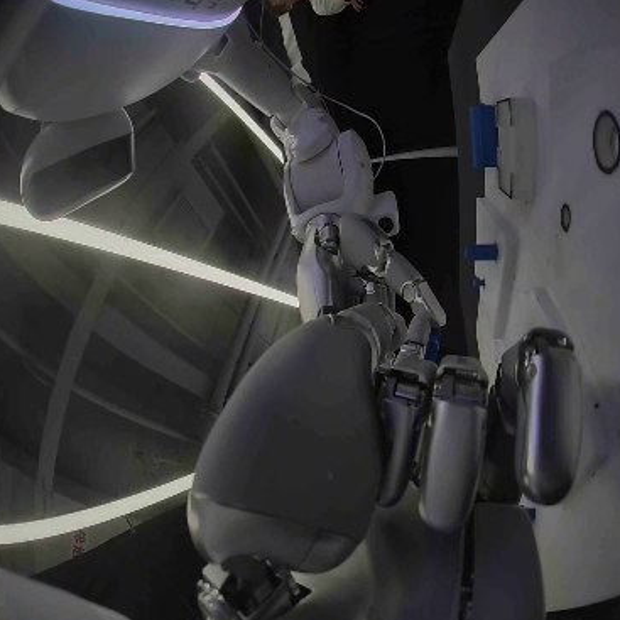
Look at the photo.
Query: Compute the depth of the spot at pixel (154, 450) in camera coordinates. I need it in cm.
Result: 192.0
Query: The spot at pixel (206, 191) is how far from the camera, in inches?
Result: 89.3
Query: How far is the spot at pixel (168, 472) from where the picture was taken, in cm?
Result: 200.4
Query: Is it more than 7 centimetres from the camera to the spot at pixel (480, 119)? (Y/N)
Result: Y
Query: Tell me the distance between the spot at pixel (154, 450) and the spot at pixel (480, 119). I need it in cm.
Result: 282.2
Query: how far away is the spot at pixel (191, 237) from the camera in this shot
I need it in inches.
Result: 88.0
